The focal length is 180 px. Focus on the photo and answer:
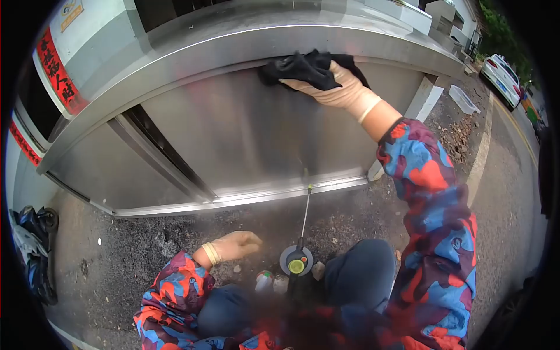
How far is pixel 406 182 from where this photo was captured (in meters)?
0.244

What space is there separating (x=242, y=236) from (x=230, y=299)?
0.204m

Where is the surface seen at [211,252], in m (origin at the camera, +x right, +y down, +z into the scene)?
(-0.143, 0.165, 0.329)

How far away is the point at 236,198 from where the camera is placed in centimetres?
70.8

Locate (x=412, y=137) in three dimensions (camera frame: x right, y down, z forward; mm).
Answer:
(202, -55, 212)

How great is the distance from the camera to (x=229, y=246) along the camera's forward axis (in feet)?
1.152

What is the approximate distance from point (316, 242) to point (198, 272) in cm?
61.1

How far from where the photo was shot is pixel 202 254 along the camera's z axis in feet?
1.051

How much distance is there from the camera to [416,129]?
20.4cm

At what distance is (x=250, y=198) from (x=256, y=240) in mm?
300

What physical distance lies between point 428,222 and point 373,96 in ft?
0.720

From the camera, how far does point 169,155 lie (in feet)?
1.425

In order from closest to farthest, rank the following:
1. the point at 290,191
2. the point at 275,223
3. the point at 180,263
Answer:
the point at 180,263 → the point at 290,191 → the point at 275,223

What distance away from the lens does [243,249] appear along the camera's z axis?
375 millimetres

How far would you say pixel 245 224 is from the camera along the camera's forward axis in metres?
0.848

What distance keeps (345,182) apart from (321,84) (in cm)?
57.0

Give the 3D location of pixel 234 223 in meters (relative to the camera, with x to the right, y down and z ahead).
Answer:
(-0.225, 0.249, 0.854)

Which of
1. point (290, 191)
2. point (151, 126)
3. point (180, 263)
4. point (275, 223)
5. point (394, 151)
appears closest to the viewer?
point (394, 151)

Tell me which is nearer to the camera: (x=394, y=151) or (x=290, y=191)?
(x=394, y=151)

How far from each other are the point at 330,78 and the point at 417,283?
0.279m

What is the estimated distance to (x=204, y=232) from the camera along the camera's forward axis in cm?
83.2

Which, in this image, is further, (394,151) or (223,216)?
(223,216)

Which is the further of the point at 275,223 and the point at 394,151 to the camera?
the point at 275,223
